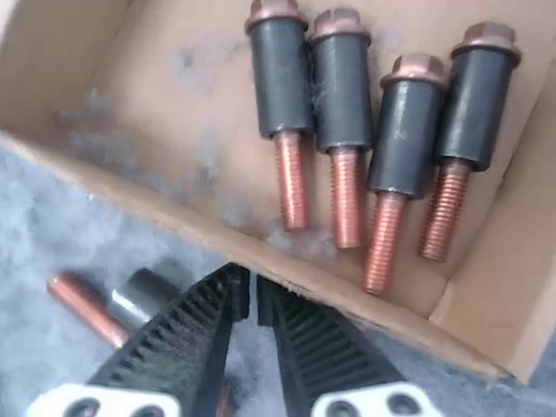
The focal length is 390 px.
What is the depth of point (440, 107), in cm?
12.7
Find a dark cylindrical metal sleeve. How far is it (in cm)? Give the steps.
Pixel: (402, 158)
Endpoints: (395, 191), (416, 81)
Span in the image = √((416 - 395)² + (191 - 81)²) = 112 px
Physical span ≈ 3.6 cm
Distance from the camera = focal length × physical span / span in the image = 390 × 3.6 / 112 = 12.5 cm
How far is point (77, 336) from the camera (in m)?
0.131
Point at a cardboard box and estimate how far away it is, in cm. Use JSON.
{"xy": [168, 109], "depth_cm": 14.0}
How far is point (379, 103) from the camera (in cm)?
13.7
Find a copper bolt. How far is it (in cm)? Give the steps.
Pixel: (391, 203)
Endpoints: (375, 293), (393, 192)
Span in the image = √((393 - 375)² + (293 - 192)²) = 103 px
Physical span ≈ 3.3 cm
Distance from the camera = focal length × physical span / span in the image = 390 × 3.3 / 103 = 12.5 cm
